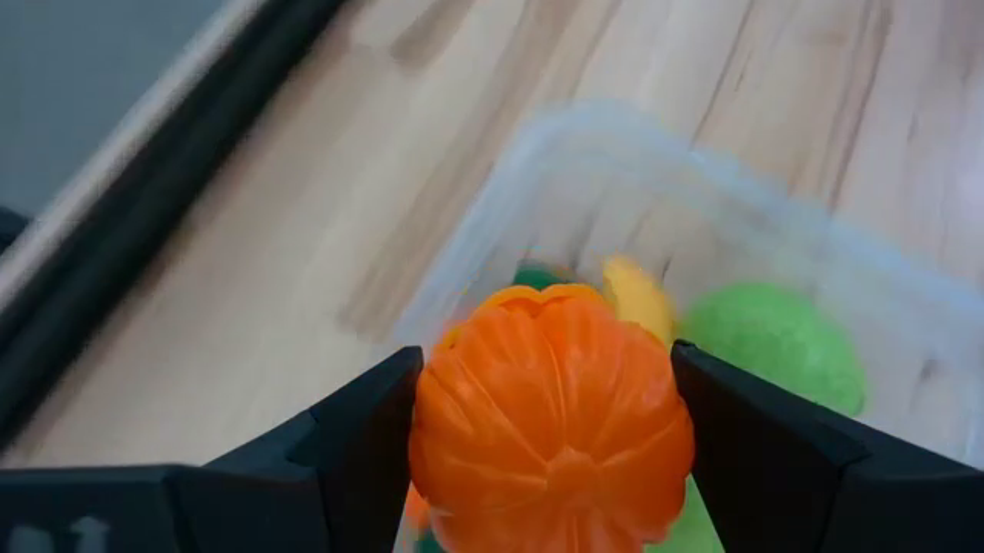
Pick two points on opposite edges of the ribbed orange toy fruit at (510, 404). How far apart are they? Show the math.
Physical span ≈ 4.7 cm
Opposite edges: (414, 404), (684, 404)
Apparent span = 684 - 414 = 270 px
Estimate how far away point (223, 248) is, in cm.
19.3
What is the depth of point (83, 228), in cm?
17.5
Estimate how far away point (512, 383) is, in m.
0.08
